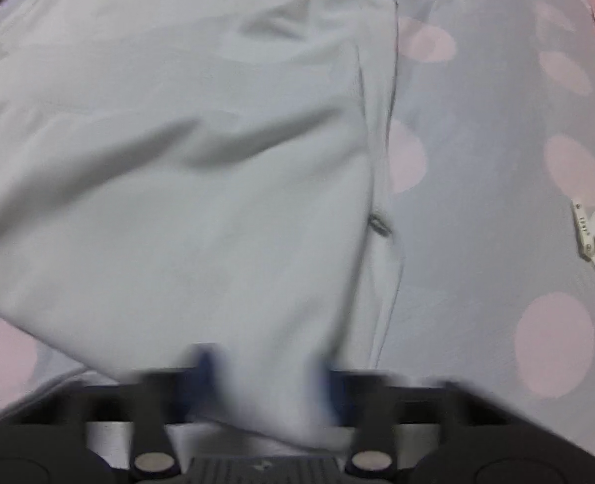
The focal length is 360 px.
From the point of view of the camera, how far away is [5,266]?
0.189 metres

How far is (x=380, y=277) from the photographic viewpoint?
0.201m

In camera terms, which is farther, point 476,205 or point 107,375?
point 476,205

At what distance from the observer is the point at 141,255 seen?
19.4 cm

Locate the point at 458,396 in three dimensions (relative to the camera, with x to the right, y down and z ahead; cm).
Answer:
(4.1, 3.7, 7.9)

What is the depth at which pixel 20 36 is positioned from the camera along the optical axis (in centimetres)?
29.6

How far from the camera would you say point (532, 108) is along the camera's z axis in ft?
0.860

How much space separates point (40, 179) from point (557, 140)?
401 millimetres

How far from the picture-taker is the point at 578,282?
20.3 cm

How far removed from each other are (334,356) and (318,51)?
226 millimetres

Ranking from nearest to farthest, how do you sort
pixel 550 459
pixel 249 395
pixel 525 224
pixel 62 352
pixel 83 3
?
pixel 550 459
pixel 249 395
pixel 62 352
pixel 525 224
pixel 83 3

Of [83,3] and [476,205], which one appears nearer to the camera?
[476,205]

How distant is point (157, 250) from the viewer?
0.195 metres

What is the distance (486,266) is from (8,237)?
0.314 metres

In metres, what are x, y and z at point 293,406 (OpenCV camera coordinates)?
(-0.001, 0.070, 0.147)

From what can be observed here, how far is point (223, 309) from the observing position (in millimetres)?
167

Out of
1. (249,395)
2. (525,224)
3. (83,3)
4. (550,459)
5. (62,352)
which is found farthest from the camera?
(83,3)

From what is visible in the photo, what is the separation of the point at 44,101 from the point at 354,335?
0.303 meters

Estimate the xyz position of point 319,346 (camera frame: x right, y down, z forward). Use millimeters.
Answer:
(10, 45, 156)

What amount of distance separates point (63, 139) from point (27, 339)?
0.139 meters

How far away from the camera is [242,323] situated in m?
0.160

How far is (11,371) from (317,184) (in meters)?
0.227

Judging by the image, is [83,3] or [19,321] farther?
[83,3]
